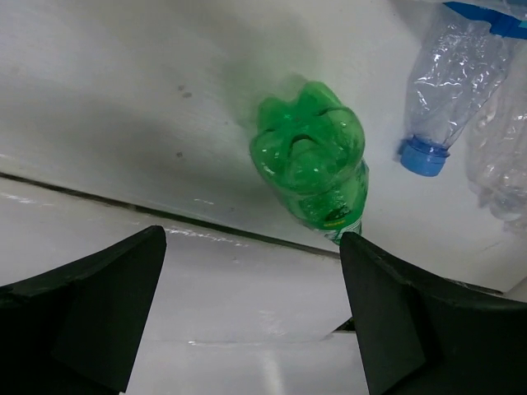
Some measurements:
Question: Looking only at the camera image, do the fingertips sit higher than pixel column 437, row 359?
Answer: Yes

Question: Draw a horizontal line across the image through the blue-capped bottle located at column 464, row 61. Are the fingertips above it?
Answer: No

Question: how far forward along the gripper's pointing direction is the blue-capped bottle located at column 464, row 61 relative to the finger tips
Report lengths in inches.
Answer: 5.9 inches

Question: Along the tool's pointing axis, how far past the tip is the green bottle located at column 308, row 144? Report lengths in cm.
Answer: 4.1 centimeters

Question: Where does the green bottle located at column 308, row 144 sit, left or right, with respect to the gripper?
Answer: Right

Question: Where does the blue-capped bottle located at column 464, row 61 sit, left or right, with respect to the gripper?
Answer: Right

